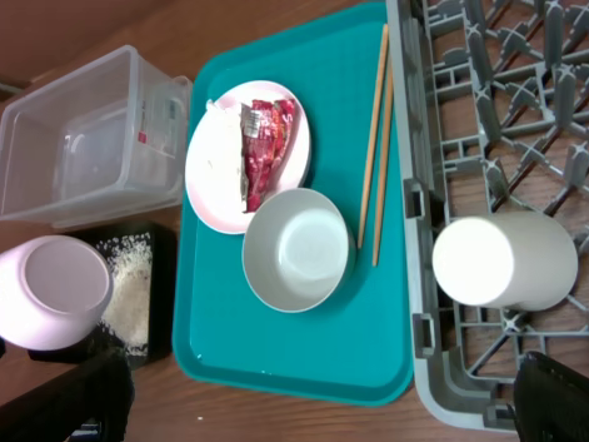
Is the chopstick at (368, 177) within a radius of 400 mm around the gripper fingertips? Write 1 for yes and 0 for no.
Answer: 1
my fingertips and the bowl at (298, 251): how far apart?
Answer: ~343 mm
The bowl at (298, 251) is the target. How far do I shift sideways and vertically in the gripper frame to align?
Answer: left by 27 mm and down by 137 mm
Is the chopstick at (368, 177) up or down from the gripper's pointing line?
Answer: down
